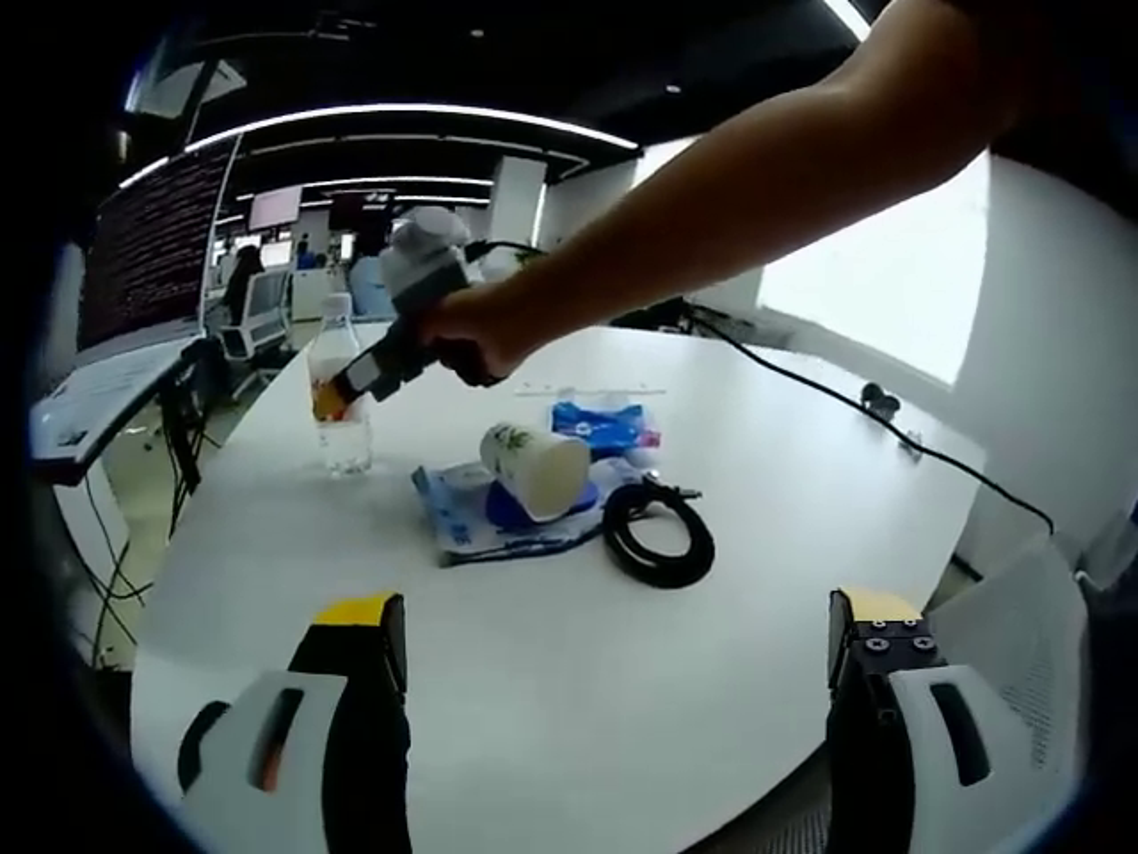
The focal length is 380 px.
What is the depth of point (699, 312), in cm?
285.7
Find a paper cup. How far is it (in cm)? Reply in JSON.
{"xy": [539, 467], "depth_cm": 28.9}
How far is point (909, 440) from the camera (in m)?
0.718
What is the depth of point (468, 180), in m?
5.102
